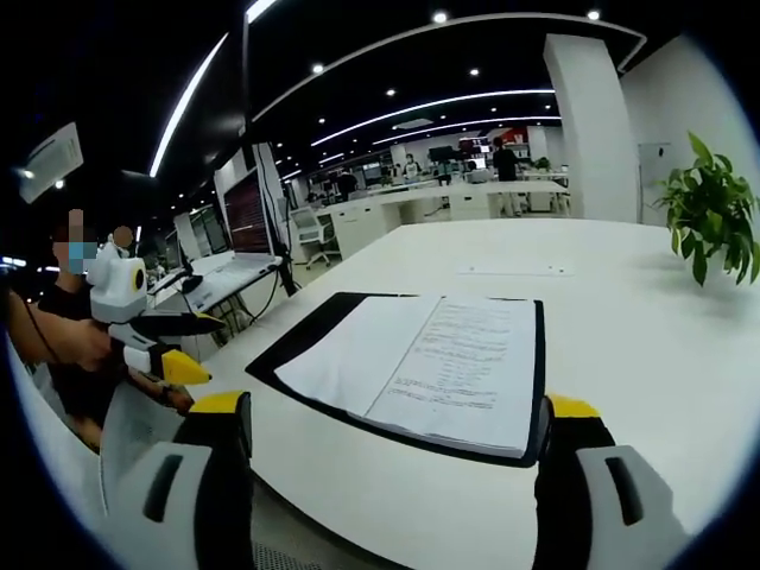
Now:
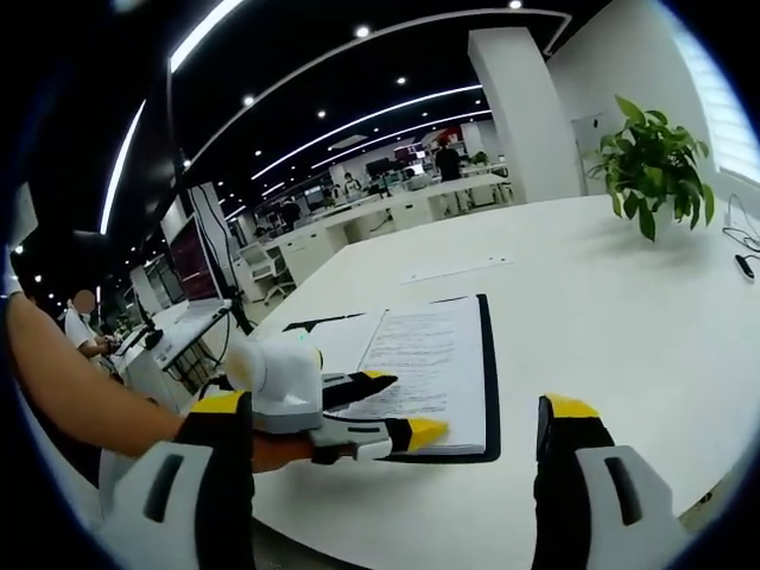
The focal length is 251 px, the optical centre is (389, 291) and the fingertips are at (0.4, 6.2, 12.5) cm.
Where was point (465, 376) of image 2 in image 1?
[516, 378]
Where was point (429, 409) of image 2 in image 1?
[477, 404]
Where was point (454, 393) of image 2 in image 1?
[503, 393]
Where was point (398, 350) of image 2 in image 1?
[452, 340]
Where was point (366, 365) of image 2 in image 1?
[417, 348]
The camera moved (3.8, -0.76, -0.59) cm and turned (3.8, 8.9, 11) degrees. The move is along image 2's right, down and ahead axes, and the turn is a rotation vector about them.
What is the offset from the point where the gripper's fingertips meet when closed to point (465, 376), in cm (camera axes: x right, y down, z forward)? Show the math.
In image 1: (516, 378)
Lens distortion: too large to triangulate
Depth by eye ≈ 28.6 cm
Right of the camera ≈ 9.3 cm
Down from the camera ≈ 10.5 cm
From the fingertips = (right, down, depth) - fingertips = (9.3, 10.5, 28.6) - (0.4, 6.2, 12.5) = (8.9, 4.3, 16.1) cm
Between the fingers? no
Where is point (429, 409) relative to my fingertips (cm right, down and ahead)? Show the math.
In image 1: (477, 404)
Lens distortion: too large to triangulate
Depth by eye ≈ 26.0 cm
Right of the camera ≈ 4.5 cm
Down from the camera ≈ 13.4 cm
From the fingertips = (right, down, depth) - fingertips = (4.5, 13.4, 26.0) - (0.4, 6.2, 12.5) = (4.1, 7.2, 13.5) cm
Between the fingers? no
